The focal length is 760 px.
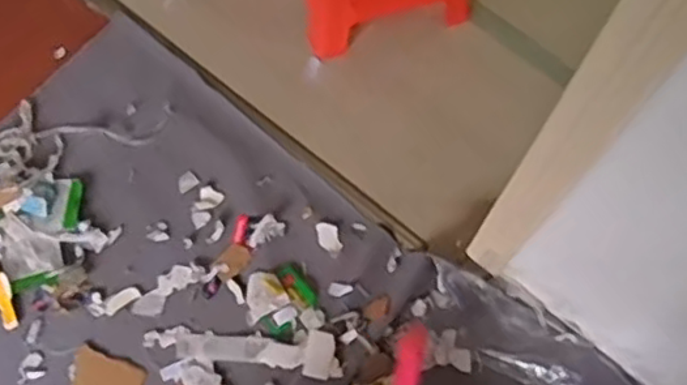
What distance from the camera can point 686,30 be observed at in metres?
0.691

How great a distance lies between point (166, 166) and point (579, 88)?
991 millimetres

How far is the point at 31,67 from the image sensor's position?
1687mm

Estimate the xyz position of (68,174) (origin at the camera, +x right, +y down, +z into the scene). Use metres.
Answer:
(-0.565, -0.035, 1.595)

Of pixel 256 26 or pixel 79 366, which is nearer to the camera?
pixel 79 366

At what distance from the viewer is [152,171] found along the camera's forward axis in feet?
5.256

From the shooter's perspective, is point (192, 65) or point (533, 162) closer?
point (533, 162)

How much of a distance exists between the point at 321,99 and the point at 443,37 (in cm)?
29.7

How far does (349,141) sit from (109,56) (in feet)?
1.791

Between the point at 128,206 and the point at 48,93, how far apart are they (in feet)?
1.021

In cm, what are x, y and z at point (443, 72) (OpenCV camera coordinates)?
(21.9, -26.0, 168.4)

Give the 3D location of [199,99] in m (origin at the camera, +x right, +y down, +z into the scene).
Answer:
(-0.305, -0.194, 1.649)

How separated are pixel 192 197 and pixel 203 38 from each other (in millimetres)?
371

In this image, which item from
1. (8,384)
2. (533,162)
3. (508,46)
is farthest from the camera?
(508,46)

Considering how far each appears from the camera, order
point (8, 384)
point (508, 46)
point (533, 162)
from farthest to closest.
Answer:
point (508, 46)
point (8, 384)
point (533, 162)

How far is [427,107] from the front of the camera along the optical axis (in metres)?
1.687

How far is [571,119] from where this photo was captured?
896mm

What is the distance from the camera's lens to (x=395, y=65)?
66.52 inches

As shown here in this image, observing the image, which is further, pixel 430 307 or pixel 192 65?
pixel 192 65

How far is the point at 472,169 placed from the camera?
1686mm

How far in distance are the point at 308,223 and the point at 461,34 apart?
54.2 centimetres

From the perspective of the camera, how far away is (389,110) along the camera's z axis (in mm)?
1691

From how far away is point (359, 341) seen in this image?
1.465m
